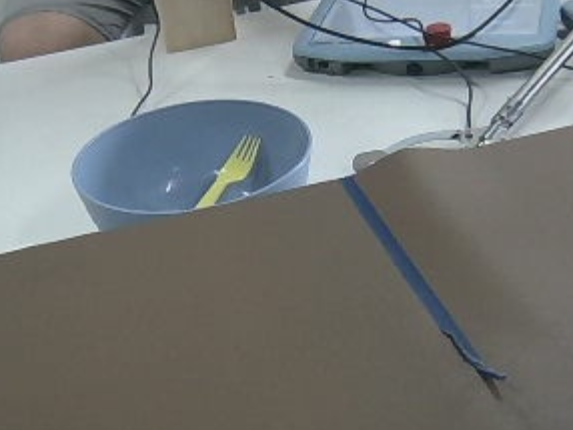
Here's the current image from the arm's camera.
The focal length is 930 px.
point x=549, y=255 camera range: 0.58 metres
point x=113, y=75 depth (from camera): 1.18 metres
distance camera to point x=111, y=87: 1.15 metres
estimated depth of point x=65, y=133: 1.05 metres
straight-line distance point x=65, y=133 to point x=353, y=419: 0.67 metres
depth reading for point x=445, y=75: 1.06 metres
